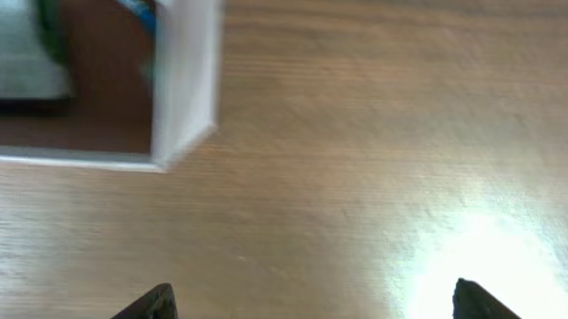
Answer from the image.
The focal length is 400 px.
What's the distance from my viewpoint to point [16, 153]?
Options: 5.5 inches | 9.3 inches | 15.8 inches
5.5 inches
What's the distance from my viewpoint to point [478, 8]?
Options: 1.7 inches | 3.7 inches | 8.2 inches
8.2 inches
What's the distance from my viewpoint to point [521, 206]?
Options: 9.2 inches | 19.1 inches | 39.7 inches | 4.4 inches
9.2 inches
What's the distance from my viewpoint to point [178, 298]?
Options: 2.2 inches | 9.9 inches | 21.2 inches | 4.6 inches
9.9 inches
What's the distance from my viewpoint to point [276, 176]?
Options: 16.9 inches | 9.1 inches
9.1 inches
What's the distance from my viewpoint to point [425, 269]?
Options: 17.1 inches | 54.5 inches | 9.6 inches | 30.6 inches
9.6 inches
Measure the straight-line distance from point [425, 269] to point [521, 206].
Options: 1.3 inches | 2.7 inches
2.7 inches
